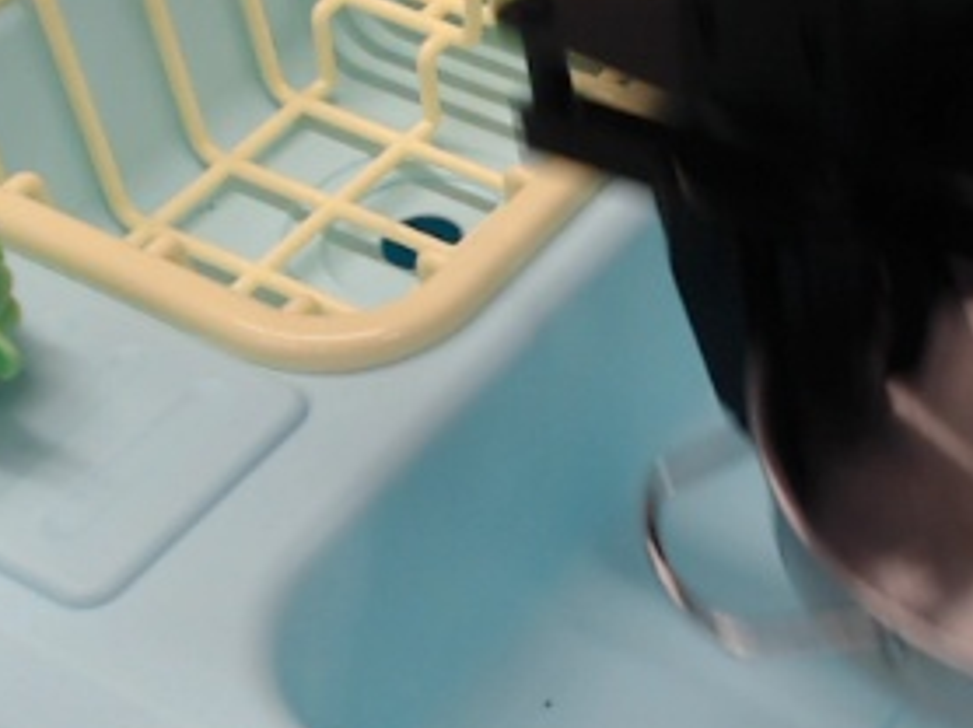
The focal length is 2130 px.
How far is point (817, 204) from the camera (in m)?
0.30
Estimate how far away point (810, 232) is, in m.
0.31
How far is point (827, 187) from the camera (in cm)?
30.7
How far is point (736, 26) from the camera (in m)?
0.28
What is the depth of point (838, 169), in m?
0.31
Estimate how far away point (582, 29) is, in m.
0.31
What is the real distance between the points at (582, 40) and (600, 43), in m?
0.003
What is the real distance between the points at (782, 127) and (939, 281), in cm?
3.3
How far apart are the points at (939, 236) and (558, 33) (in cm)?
6.3
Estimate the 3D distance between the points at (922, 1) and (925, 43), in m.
0.007
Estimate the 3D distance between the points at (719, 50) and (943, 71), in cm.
3.2
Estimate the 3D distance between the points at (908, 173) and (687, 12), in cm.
3.6
